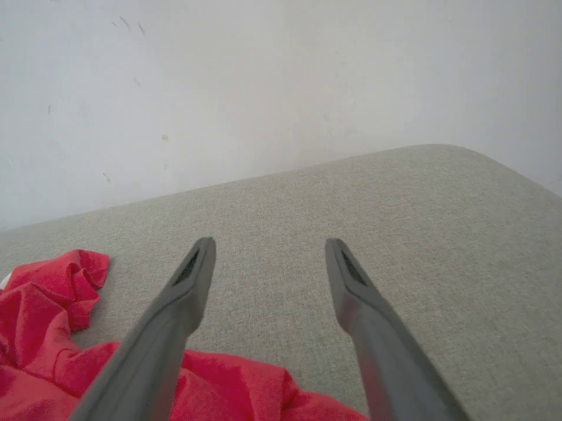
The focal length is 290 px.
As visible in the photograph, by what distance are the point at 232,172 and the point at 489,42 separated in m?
0.46

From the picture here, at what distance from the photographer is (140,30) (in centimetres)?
37.3

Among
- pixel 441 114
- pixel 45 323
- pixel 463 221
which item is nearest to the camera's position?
pixel 45 323

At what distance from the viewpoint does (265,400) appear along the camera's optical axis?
130 mm

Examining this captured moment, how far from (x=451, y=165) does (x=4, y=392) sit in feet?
1.42

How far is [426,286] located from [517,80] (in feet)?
1.62

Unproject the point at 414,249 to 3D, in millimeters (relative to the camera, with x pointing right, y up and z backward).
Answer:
(105, -31, -230)

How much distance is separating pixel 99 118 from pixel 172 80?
0.13m

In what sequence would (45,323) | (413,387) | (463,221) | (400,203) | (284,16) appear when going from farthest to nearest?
(284,16) → (400,203) → (463,221) → (45,323) → (413,387)

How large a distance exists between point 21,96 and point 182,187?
267mm

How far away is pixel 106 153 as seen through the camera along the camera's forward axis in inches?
18.21

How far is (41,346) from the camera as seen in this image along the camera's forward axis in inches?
6.47

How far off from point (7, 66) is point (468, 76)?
692 mm

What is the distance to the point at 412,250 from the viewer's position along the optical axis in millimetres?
231

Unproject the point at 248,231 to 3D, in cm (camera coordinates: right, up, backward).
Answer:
(-3.1, -2.1, -27.5)

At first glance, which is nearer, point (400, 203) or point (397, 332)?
point (397, 332)

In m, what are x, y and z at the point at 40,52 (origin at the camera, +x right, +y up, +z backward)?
(-0.329, 0.217, -0.370)

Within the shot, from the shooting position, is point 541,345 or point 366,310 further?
point 541,345

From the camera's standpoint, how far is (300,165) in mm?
521

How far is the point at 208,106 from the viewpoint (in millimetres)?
443

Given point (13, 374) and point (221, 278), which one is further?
point (221, 278)

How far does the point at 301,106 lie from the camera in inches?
18.16

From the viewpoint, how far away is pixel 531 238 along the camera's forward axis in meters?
0.23
